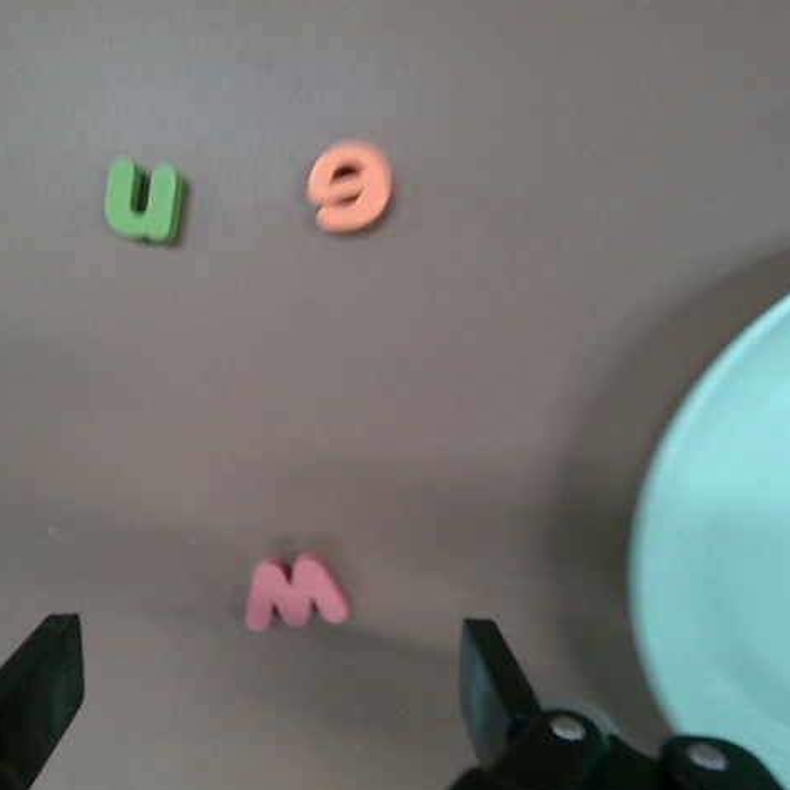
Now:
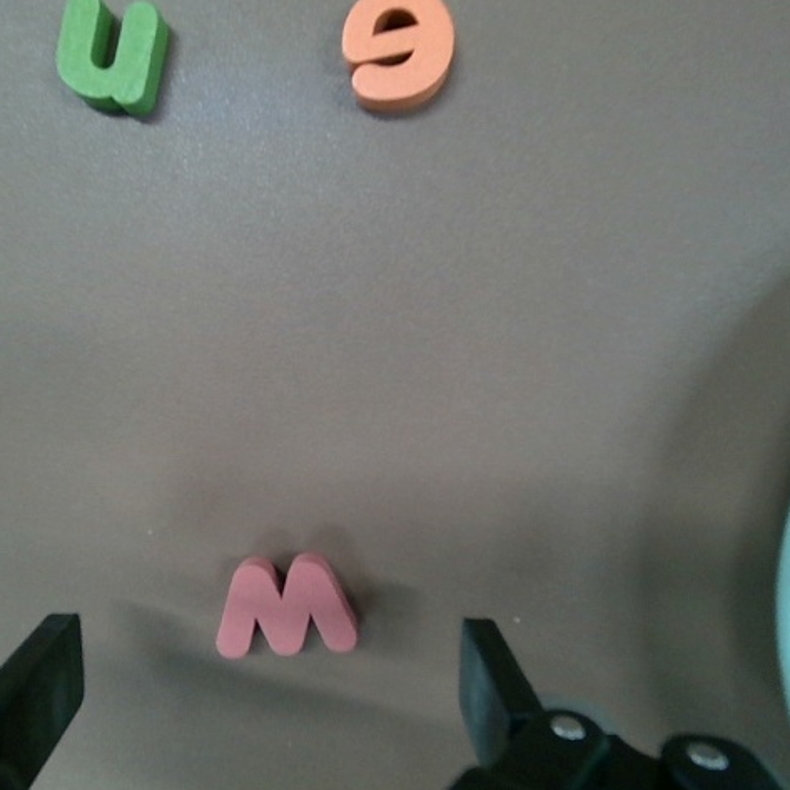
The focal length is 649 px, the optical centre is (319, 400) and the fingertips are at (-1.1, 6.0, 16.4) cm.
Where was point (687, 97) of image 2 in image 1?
[569, 211]
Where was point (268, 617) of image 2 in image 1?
[282, 601]
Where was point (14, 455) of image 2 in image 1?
[90, 491]
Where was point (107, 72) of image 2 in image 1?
[142, 216]
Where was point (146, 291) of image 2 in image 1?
[176, 366]
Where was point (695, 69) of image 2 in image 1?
[574, 191]
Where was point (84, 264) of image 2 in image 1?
[130, 350]
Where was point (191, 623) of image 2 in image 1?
[225, 608]
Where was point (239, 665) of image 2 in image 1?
[261, 636]
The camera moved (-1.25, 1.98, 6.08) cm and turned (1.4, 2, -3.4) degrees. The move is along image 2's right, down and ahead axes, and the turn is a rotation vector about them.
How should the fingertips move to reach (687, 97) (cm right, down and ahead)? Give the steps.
Same point in image 1: (569, 211)
Lens distortion: small
Corrected for the turn = (569, 211) rotated by (-1.4, -2, 3.4) degrees = (552, 245)
Shift in y = 245 - 97 = 148 px
Pixels from centre = 245 - 400 = -155 px
Depth = (focal length · move down - pixels from centre · move ahead) / shift = (649 · 1.98 - (-155) · 6.08) / 148 = (1285.02 - (-942.4)) / 148 = 2227.42 / 148 = 15.1 cm
Right of the camera = (x - centre x) · depth / focal length = (687 - 319) · 15.1 / 649 = 8.6 cm
Down from the camera = (y - centre y) · depth / focal length = (97 - 400) · 15.1 / 649 = -7.0 cm
Offset = (right, down, depth) - fingertips = (8.6, -7.0, 15.1) - (-1.1, 6.0, 16.4) = (9.7, -13.0, -1.3) cm
Between the fingers? no
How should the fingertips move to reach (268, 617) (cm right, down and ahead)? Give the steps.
Same point in image 1: (282, 601)
Lens distortion: small
Corrected for the turn = (282, 601) rotated by (-1.4, -2, 3.4) degrees = (246, 616)
Shift in x = 246 - 268 = -22 px
Pixels from centre = 246 - 319 = -73 px
Depth = (focal length · move right - pixels from centre · move ahead) / shift = (649 · (-1.25) - (-73) · 6.08) / (-22) = (-811.25 - (-443.84)) / (-22) = -367.41 / (-22) = 16.7 cm
Right of the camera = (x - centre x) · depth / focal length = (268 - 319) · 16.7 / 649 = -1.3 cm
Down from the camera = (y - centre y) · depth / focal length = (617 - 400) · 16.7 / 649 = 5.6 cm
Offset = (right, down, depth) - fingertips = (-1.3, 5.6, 16.7) - (-1.1, 6.0, 16.4) = (-0.2, -0.4, 0.3) cm
Between the fingers? yes
